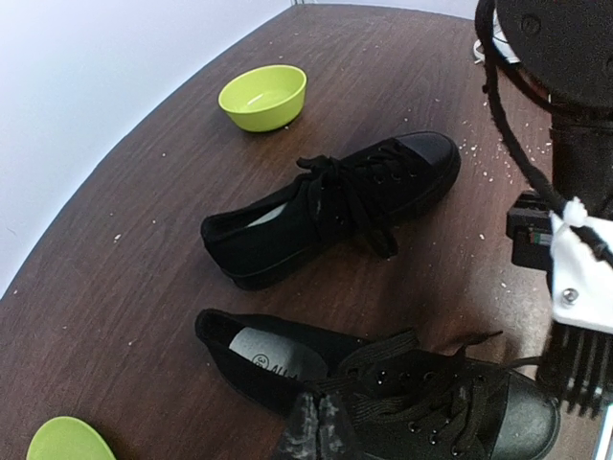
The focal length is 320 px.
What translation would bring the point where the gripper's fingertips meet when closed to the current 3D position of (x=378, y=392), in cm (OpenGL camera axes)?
(3.6, -3.5, -7.7)

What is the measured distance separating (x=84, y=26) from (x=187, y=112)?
9.35 inches

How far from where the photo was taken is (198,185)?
1.187 ft

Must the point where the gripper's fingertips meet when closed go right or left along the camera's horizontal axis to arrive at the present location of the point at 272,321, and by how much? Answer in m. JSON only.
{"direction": "left", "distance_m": 0.029}

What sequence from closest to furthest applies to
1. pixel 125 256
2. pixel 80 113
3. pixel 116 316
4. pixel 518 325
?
pixel 518 325
pixel 116 316
pixel 125 256
pixel 80 113

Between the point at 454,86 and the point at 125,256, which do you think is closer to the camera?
the point at 125,256

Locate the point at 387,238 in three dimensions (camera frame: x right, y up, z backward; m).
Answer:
(0.059, 0.002, -0.258)

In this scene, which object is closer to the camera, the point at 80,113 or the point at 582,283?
the point at 582,283

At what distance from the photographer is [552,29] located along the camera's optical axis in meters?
0.06

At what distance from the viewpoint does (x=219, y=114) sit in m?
0.44

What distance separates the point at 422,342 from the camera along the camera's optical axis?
9.09 inches

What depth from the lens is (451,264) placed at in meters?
0.26

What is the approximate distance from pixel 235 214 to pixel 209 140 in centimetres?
21.8

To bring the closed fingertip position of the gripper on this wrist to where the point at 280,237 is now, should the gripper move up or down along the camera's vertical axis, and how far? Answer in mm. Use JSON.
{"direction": "up", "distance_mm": 55}

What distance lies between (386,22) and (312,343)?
659 mm

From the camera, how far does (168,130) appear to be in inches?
17.54

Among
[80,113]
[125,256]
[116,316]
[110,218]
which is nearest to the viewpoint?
[116,316]

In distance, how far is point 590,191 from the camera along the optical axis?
0.373 ft

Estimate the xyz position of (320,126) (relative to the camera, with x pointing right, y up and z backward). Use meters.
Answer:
(0.007, 0.140, -0.384)

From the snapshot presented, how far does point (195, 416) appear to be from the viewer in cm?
22.3

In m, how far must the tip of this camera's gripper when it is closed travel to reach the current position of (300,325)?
0.12

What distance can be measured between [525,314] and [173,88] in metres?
0.66

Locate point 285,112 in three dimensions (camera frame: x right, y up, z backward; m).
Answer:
(-0.034, 0.149, -0.356)

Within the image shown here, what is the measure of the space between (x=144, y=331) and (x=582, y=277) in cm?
32.6

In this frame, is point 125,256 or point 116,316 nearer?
point 116,316

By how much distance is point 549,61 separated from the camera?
65 mm

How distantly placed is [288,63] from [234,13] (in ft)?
0.88
